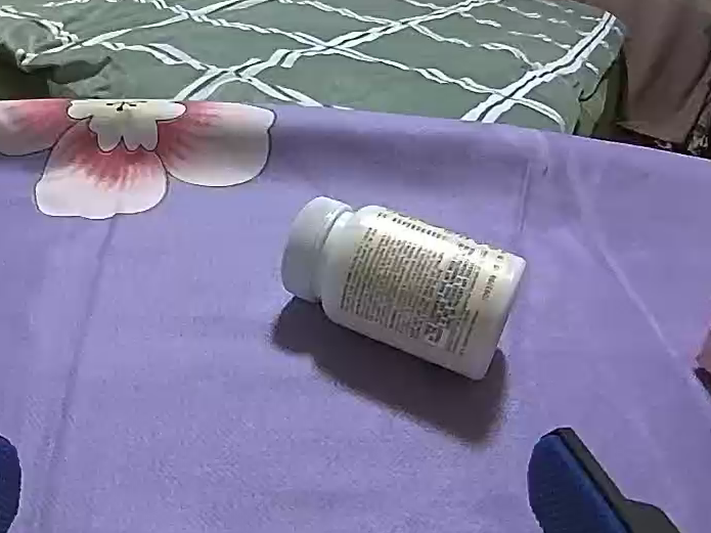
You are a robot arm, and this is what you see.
Input: What would a ruler say the white pill bottle is, lengthwise? Roughly is fine. Tell me briefly.
Output: 84 mm, roughly.
Input: Which of the two, the green checked bed or the white pill bottle, is further from the camera? Answer in a sentence.
Output: I think the green checked bed.
Input: Jaw opening for the white pill bottle? Roughly is fine. Tell me briefly.
Output: About 45 mm.
